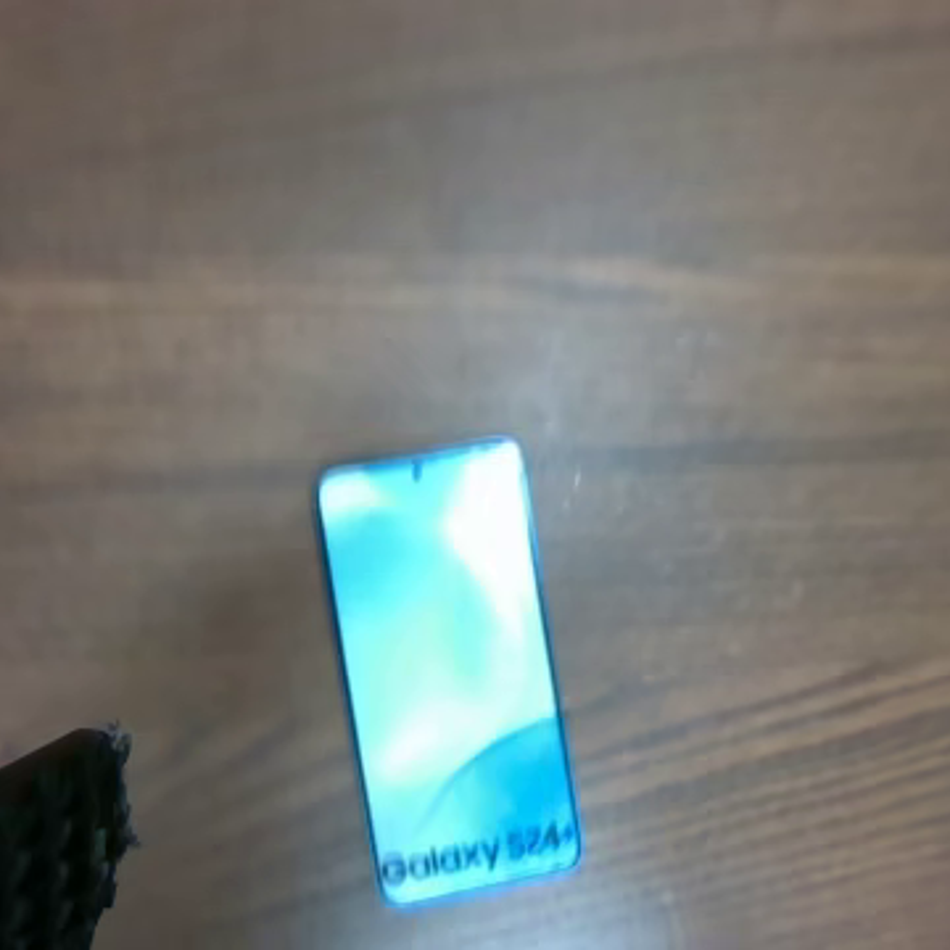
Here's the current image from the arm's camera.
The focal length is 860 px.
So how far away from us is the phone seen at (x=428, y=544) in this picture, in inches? about 12.1 inches
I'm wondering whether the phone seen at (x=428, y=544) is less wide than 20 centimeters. yes
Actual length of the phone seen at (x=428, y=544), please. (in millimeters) about 155 millimeters
